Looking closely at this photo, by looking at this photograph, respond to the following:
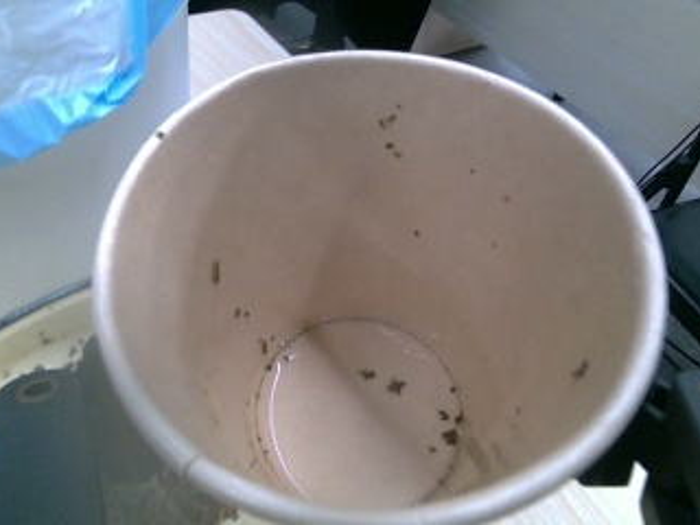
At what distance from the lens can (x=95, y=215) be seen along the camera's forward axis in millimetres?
209

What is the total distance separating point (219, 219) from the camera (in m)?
0.103

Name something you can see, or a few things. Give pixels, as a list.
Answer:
- paper cup [377, 296]

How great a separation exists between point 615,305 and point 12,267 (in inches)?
9.05

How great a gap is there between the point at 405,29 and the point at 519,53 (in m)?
0.411

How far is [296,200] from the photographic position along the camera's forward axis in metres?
0.124

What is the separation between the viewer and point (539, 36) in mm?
1465

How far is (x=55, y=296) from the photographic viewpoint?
0.568 feet

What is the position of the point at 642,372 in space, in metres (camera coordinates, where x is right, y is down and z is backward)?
(0.037, 0.014, -0.065)

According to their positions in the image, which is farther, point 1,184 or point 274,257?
point 1,184

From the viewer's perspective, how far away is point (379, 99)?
0.101m

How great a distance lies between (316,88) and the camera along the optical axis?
97mm

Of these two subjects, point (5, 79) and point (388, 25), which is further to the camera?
point (388, 25)

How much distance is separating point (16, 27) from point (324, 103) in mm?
99

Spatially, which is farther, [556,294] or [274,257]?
[274,257]

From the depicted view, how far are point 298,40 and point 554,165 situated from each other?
1.803 m

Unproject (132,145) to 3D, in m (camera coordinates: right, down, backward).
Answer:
(-0.096, -0.051, -0.199)

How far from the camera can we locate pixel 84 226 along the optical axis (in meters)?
0.209
